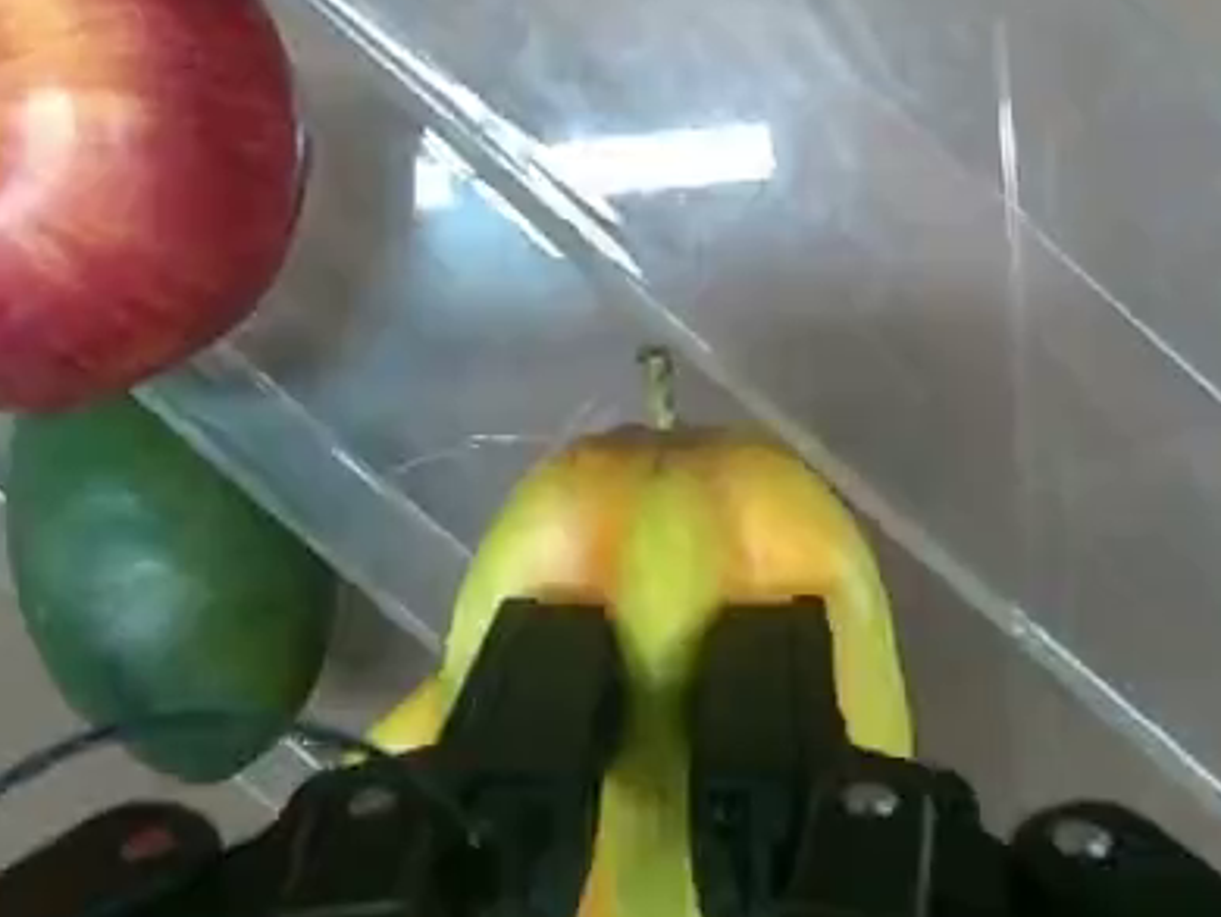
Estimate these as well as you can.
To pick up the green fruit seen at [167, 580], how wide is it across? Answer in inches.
From the image, the width of the green fruit seen at [167, 580] is estimated at 2.0 inches.
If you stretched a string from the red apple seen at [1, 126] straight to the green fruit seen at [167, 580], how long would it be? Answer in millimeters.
The distance of the red apple seen at [1, 126] from the green fruit seen at [167, 580] is about 113 millimeters.
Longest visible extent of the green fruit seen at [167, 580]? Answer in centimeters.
Judging from the image, the green fruit seen at [167, 580] is about 7.8 centimeters long.
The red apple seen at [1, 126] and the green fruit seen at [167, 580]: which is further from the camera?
In terms of distance to the camera, between the red apple seen at [1, 126] and the green fruit seen at [167, 580] the larger belongs to the green fruit.
